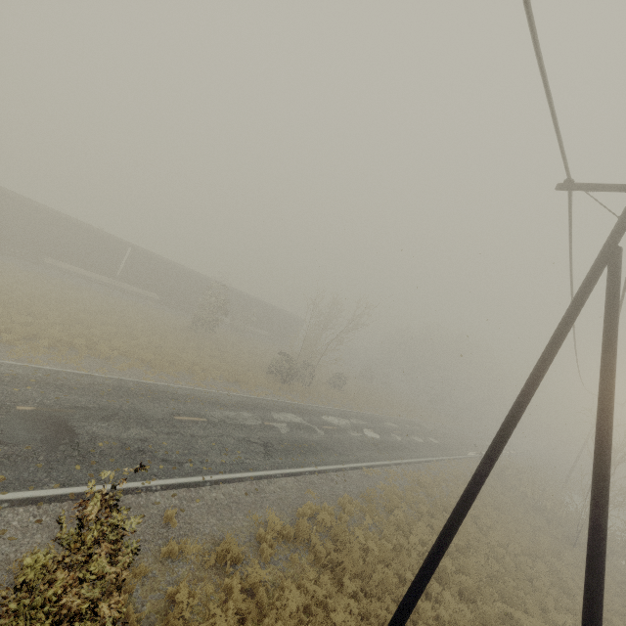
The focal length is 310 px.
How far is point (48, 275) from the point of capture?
87.5 feet

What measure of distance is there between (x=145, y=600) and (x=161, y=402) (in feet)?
28.0

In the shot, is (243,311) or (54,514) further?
(243,311)

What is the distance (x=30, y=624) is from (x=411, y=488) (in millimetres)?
17303

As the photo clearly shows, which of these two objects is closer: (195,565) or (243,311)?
(195,565)

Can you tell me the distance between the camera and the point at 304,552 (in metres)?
9.50

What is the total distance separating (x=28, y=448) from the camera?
27.3 ft

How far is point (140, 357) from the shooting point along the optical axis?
1834 centimetres

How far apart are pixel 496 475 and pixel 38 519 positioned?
34.7m

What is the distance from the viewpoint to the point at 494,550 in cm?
1473

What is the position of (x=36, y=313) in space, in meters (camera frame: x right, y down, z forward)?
(-15.78, 0.03, 17.88)

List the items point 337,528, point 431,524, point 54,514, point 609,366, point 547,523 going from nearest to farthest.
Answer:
point 609,366
point 54,514
point 337,528
point 431,524
point 547,523

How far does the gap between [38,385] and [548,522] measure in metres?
32.3

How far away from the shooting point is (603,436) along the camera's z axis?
566cm

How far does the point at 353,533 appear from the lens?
11570 mm

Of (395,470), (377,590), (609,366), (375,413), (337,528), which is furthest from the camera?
(375,413)

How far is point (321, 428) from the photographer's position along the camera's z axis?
787 inches

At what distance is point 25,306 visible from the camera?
1769 cm

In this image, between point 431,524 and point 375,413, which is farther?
point 375,413
